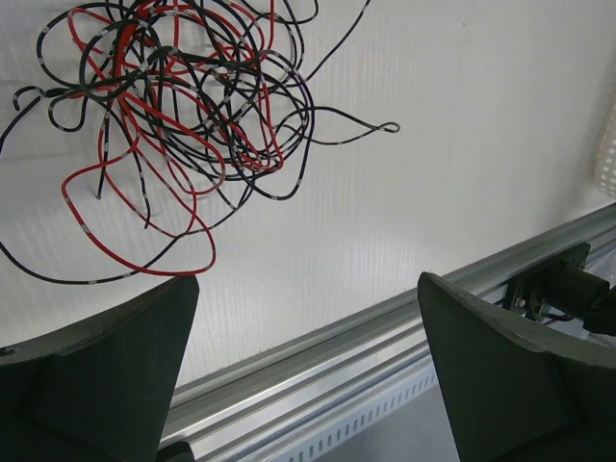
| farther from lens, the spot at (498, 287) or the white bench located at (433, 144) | The spot at (498, 287) |
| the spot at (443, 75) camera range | 27.1 cm |
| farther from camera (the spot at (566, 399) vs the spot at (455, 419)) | The spot at (455, 419) |
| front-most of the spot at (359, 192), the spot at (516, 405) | The spot at (516, 405) |
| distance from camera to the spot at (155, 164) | 19.4 cm |
